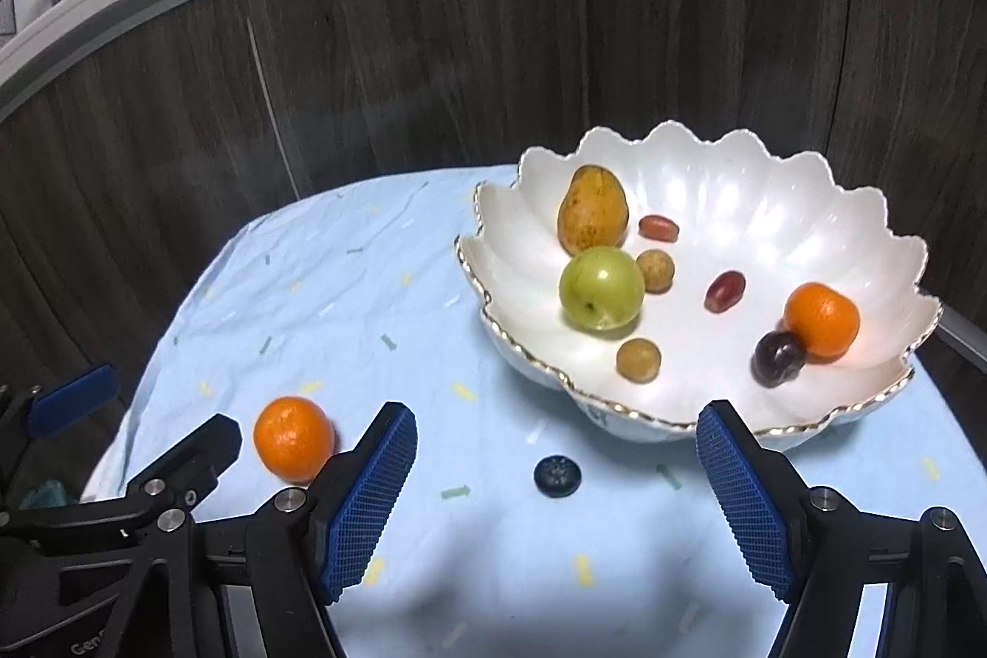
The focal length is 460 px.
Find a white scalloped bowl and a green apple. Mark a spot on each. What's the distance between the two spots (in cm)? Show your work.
White scalloped bowl: at (756, 213), depth ~ 32.8 cm
Green apple: at (600, 286), depth ~ 24.1 cm
Difference in the image plane ~ 14.4 cm
Depth difference = 32.8 - 24.1 = 8.7 cm
Distance = sqrt(difference in the image plane**2 + depth difference**2) = sqrt(14.4**2 + 8.7**2) = 16.8 cm
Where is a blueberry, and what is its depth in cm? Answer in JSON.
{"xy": [559, 477], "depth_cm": 19.4}
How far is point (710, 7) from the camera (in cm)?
41.2
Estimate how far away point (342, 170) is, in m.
0.50
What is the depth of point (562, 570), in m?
0.17
